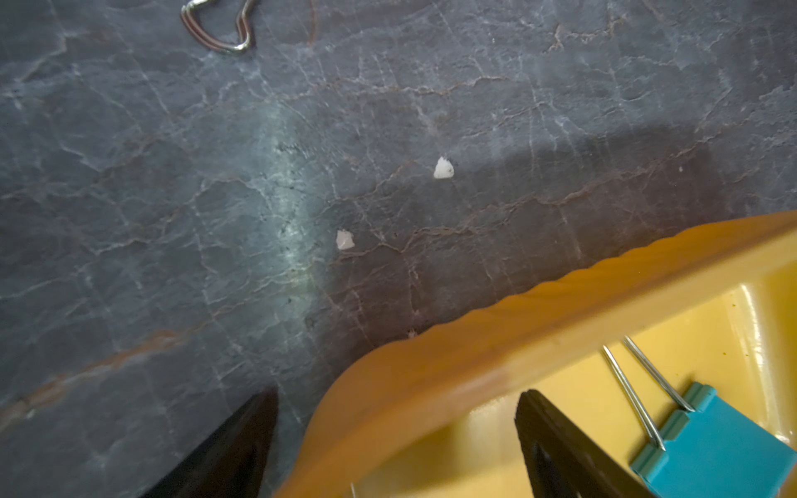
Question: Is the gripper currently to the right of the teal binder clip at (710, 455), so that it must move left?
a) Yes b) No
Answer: b

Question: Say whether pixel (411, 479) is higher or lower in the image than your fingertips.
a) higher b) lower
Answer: b

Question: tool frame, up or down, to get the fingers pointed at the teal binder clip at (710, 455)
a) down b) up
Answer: a

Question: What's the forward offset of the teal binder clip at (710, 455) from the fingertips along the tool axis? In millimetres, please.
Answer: 7 millimetres

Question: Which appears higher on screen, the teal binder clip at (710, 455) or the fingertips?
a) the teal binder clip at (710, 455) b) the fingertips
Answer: b

